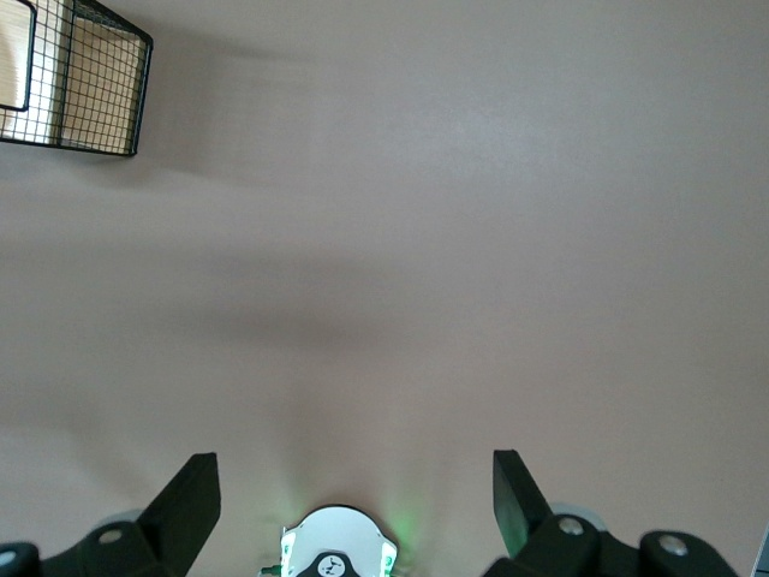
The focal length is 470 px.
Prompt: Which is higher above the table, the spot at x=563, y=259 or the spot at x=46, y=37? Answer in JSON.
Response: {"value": "spot at x=46, y=37"}

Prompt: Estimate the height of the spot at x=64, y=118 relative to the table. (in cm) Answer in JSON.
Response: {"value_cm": 13.9}

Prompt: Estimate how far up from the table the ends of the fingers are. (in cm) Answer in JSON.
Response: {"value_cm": 50.2}

